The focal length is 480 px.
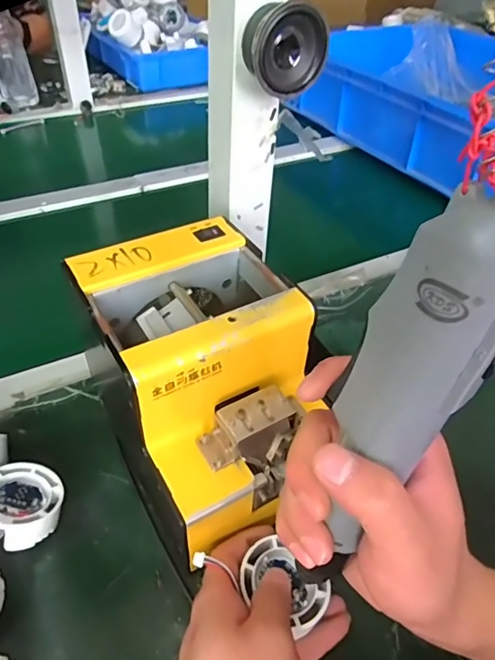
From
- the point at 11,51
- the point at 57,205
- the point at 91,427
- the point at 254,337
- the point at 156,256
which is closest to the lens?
the point at 254,337

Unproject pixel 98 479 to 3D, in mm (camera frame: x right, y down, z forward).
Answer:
(-115, 116, 368)

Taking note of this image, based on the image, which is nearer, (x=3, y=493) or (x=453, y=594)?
(x=453, y=594)

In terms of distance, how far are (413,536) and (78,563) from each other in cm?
23.7

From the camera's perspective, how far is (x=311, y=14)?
0.996 ft

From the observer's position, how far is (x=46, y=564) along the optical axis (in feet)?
1.034

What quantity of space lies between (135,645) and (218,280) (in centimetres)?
24.4

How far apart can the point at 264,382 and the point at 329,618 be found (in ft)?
0.484

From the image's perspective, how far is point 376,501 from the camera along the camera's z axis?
0.573 feet

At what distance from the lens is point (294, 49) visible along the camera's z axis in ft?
1.045

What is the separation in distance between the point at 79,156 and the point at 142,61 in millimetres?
231

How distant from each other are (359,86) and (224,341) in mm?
674

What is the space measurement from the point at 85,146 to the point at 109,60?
0.905 feet

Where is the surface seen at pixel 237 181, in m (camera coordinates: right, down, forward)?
(-0.008, -0.118, 0.387)

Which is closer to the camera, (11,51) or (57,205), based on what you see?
(57,205)

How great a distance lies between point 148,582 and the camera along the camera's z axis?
315 millimetres

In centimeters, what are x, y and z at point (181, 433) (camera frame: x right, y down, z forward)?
(-4.2, 6.5, 30.2)

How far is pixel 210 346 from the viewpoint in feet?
0.898

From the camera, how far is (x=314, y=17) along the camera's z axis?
306mm

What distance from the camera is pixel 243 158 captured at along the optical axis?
1.232ft

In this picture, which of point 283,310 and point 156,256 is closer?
point 283,310

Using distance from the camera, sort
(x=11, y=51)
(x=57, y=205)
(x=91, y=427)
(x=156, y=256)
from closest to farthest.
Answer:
(x=156, y=256) → (x=91, y=427) → (x=57, y=205) → (x=11, y=51)

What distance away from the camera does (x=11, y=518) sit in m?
0.299
